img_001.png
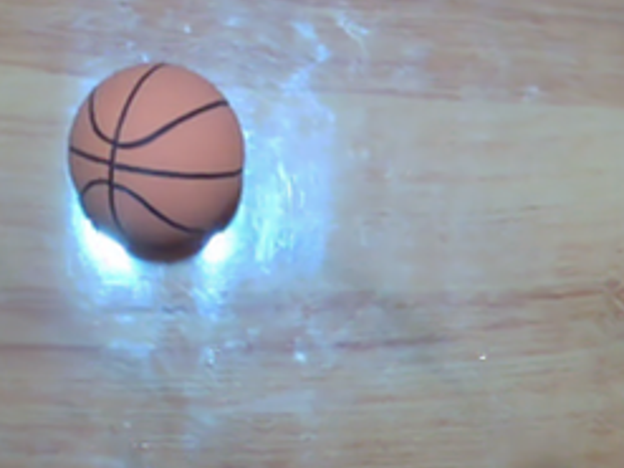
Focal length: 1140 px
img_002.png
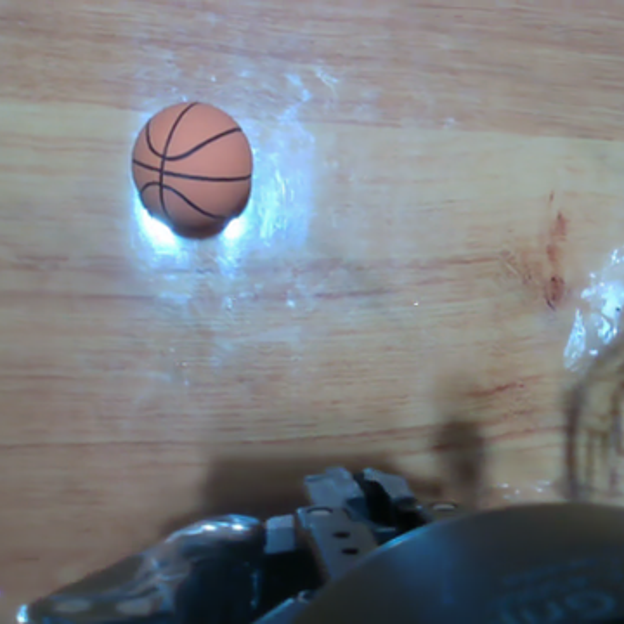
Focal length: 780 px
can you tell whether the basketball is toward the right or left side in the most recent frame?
Left
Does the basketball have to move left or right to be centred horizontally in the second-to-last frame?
Right
